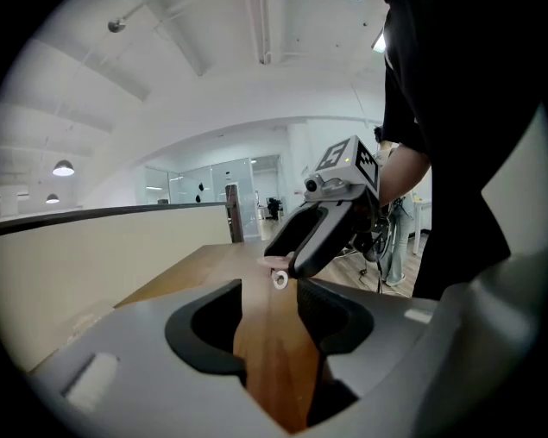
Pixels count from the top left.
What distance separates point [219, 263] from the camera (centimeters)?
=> 49.1 centimeters
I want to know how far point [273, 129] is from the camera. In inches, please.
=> 130.2 inches
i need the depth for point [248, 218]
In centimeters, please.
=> 379.0 centimeters
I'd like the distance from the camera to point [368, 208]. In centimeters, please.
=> 13.5 centimeters
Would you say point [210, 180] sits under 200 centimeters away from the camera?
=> no
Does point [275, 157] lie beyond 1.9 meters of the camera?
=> yes
